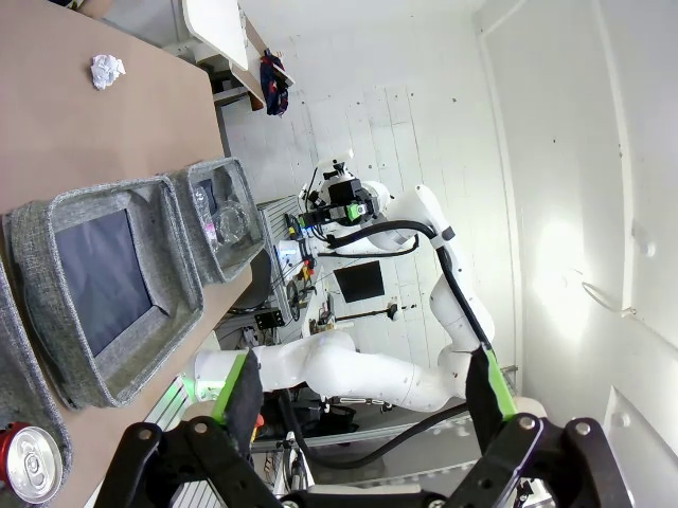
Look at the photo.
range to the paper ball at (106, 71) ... 0.43 m.
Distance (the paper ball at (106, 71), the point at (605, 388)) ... 2.88 m.
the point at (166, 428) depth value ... 0.71 m.
